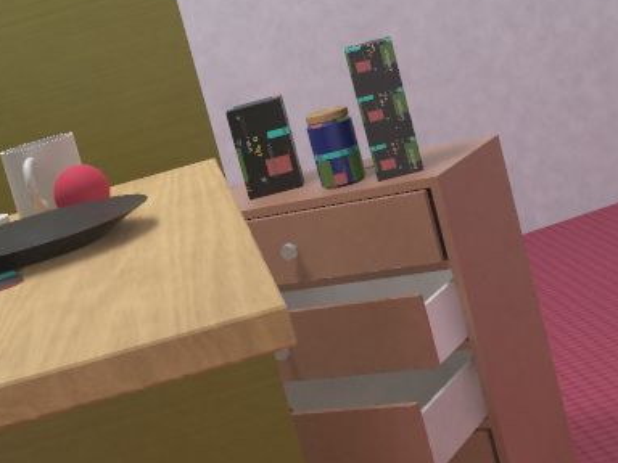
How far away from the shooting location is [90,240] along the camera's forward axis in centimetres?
127.3

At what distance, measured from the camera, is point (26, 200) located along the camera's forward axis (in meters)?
1.537

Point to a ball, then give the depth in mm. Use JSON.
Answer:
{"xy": [79, 185], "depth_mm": 1434}

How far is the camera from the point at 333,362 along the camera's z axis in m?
2.181

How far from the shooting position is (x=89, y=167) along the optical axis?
4.762 feet

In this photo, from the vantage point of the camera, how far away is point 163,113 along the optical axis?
1866 millimetres

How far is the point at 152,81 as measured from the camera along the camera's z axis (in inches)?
73.12

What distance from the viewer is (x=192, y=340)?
84.7cm

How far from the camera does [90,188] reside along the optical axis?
4.714 ft
